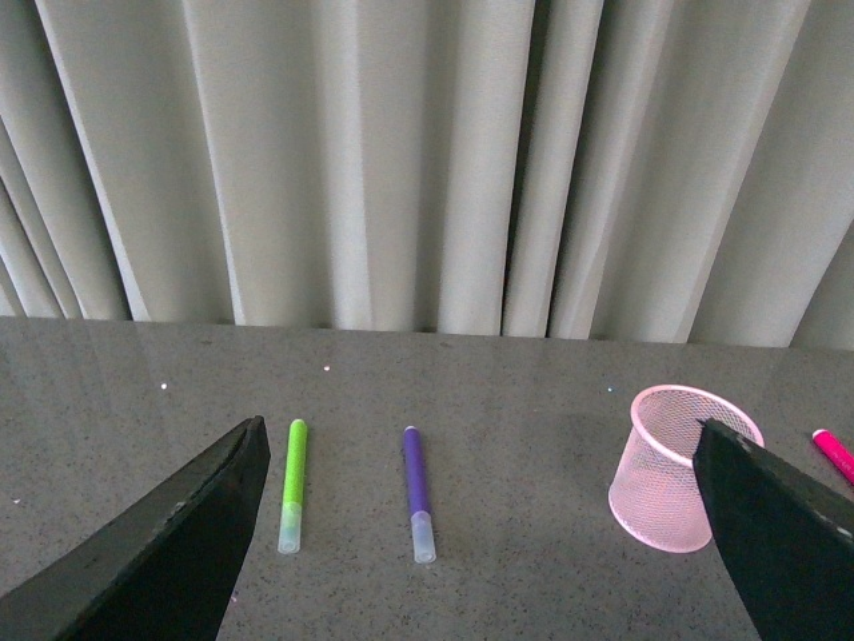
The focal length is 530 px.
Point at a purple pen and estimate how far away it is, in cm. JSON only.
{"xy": [418, 494], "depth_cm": 42.9}
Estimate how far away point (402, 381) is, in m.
0.576
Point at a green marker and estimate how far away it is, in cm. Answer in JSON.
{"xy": [291, 485], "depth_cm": 42.9}
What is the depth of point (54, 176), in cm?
54.5
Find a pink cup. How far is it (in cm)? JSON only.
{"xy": [674, 468], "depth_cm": 36.3}
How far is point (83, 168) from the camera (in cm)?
55.8
